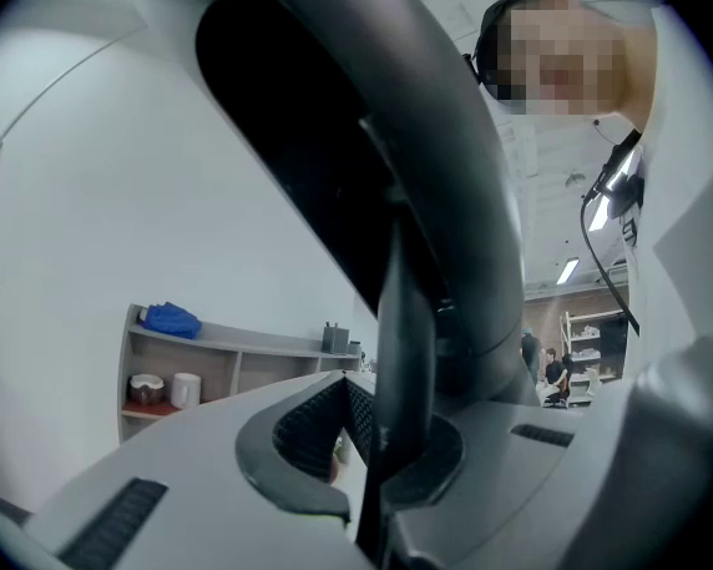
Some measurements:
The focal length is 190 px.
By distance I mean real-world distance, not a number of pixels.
Let me check the distance from the spot at (231, 144) to the spot at (257, 210). Answer in a sentence. -> It's about 387 millimeters.
Distance from camera: which is greater, the spot at (257, 210) or the spot at (198, 217)? Tell me briefly. -> Probably the spot at (257, 210).
distance from camera to the spot at (231, 144)? Answer in a sentence. -> The depth is 661 millimeters.
I want the depth gap: how far behind the spot at (211, 326) is the spot at (268, 322)? Answer in a sentence. -> It's 177 millimeters deeper.
How much distance separates the camera from the spot at (206, 220)? Tell me briefly. -> Approximately 571 millimeters.
What depth does the camera see the spot at (210, 280) at? Tell me briefly. -> Around 561 millimeters.
